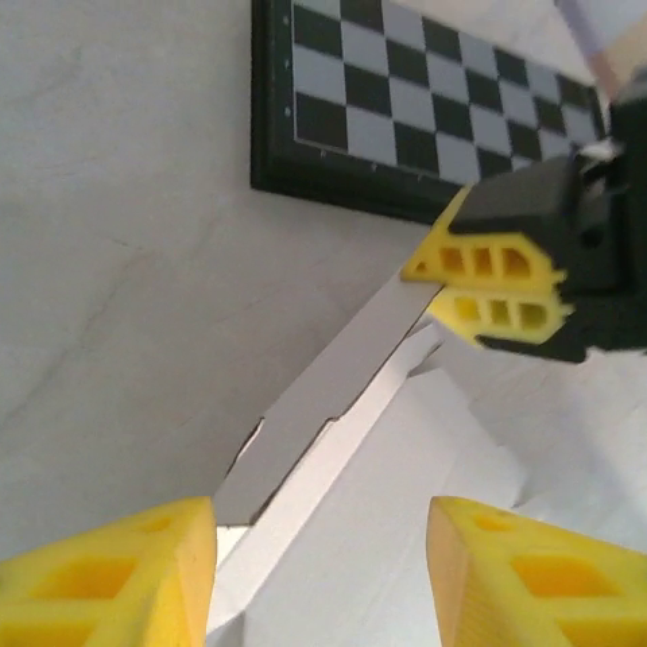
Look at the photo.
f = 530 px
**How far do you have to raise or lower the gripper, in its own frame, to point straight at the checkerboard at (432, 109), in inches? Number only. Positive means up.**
1.7

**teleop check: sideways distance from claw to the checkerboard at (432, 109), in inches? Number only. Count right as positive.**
3.6

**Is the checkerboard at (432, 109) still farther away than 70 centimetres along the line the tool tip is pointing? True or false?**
false

